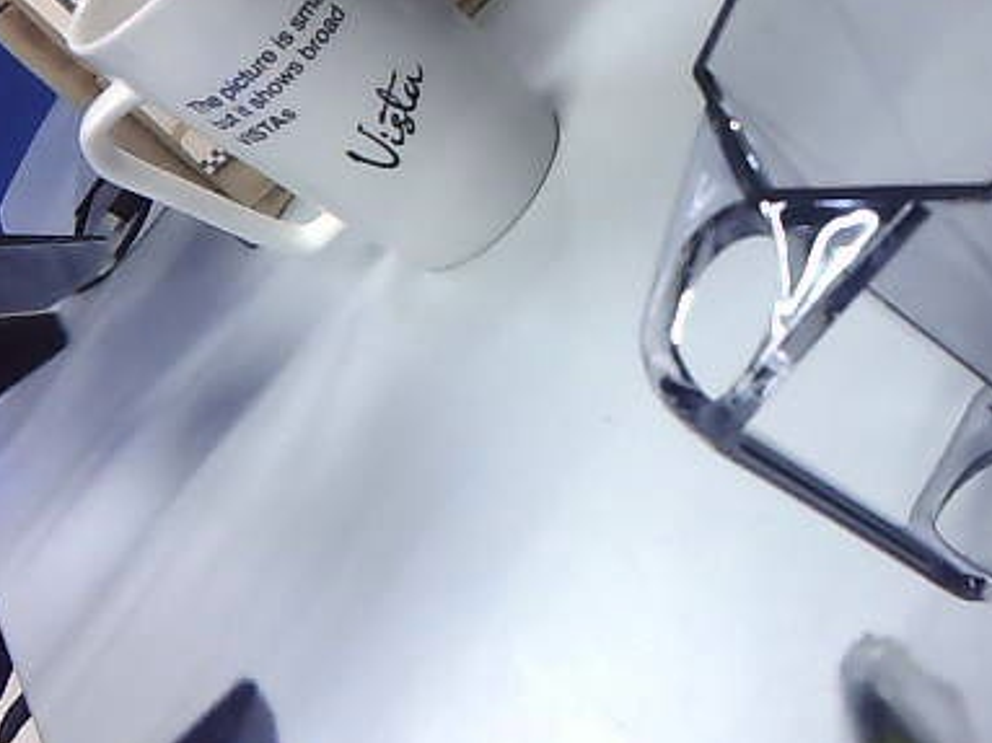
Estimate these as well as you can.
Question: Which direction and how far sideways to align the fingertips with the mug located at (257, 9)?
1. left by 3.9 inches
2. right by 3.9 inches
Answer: 1.

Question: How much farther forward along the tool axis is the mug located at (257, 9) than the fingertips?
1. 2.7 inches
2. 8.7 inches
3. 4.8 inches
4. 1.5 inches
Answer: 2.

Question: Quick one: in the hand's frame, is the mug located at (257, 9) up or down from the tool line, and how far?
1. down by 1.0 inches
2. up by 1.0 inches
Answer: 1.

